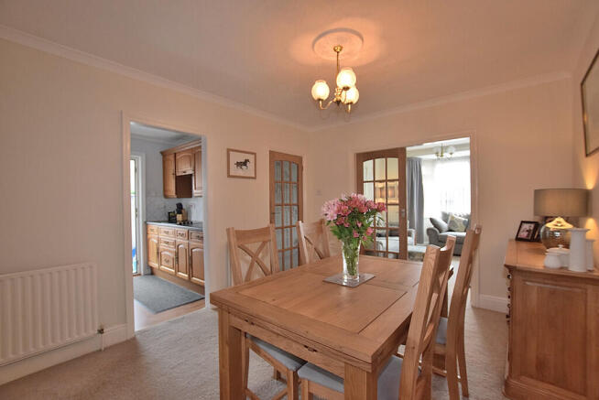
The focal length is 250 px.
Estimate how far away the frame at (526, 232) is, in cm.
238.5
